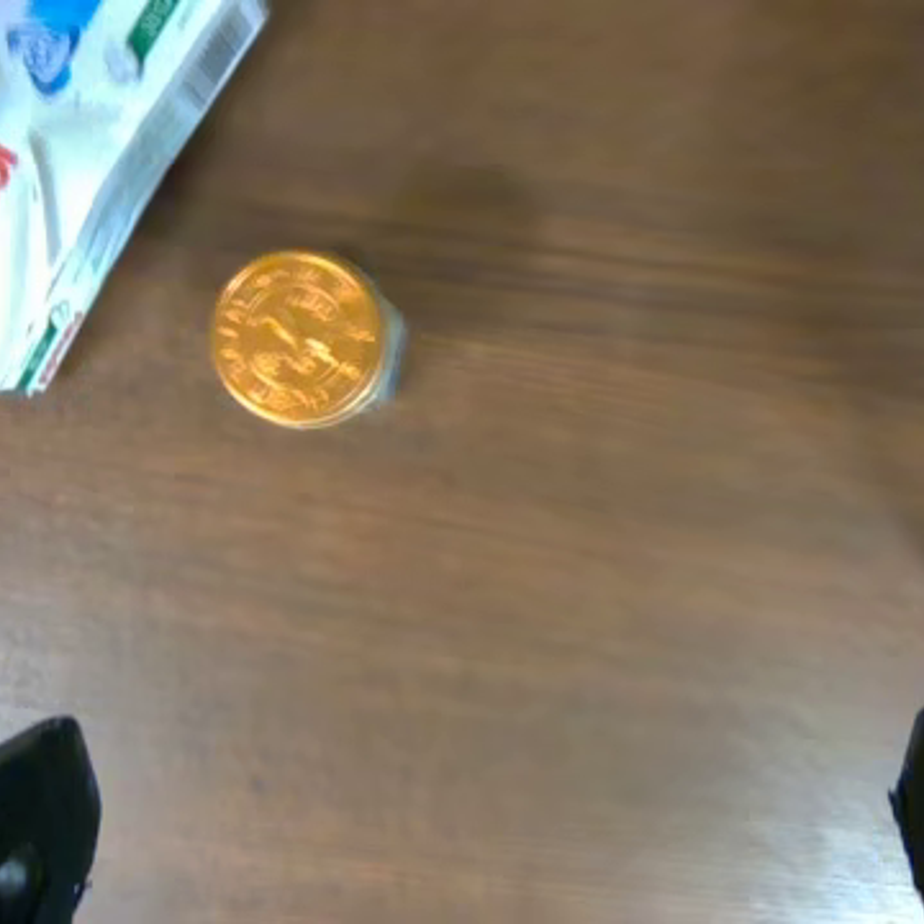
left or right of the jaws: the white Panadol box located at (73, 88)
left

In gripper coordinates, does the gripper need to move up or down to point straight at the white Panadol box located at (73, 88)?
up

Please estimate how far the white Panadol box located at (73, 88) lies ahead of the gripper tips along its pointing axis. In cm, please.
14.8

